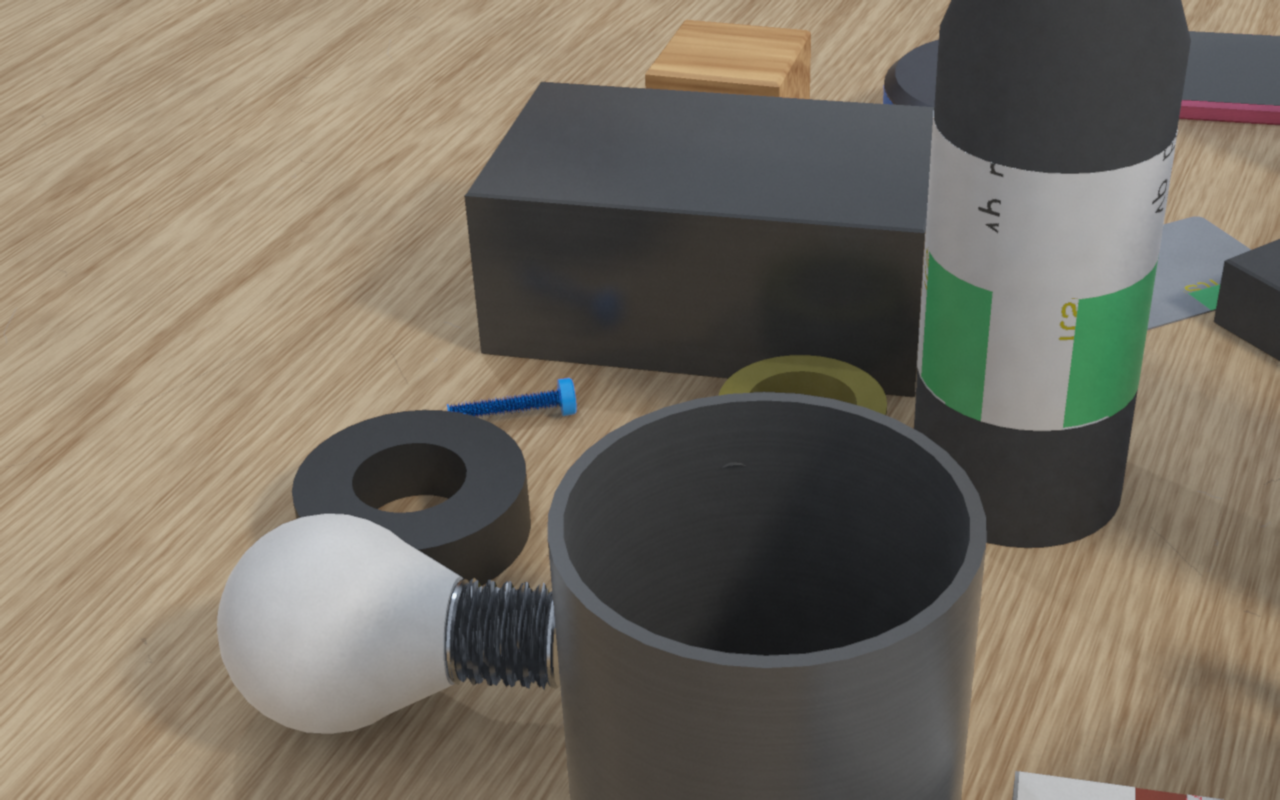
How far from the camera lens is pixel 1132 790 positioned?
1.157 ft

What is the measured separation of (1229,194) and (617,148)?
9.41 inches

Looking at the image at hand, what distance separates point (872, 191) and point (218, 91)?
343 mm

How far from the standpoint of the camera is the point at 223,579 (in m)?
0.480

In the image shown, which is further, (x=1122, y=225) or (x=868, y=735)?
(x=1122, y=225)

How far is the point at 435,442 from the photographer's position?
0.496 metres

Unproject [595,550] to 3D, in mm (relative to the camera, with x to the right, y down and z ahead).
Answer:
(-9, 31, 358)

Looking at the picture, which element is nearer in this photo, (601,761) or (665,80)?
(601,761)

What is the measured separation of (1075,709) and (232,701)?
21.1 centimetres

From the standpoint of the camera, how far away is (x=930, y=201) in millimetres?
449

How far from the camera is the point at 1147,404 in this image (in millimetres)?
531

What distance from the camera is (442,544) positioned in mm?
458

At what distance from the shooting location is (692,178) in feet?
1.761

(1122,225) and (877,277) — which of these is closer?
(1122,225)

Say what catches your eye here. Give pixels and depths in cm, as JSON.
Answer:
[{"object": "bolt", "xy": [527, 402], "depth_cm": 53.3}, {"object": "box", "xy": [703, 232], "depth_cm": 52.2}]

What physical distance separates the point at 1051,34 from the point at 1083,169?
0.034 meters

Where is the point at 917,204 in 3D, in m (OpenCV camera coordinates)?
(0.083, -0.058, 0.518)

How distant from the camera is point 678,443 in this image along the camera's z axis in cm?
36.3
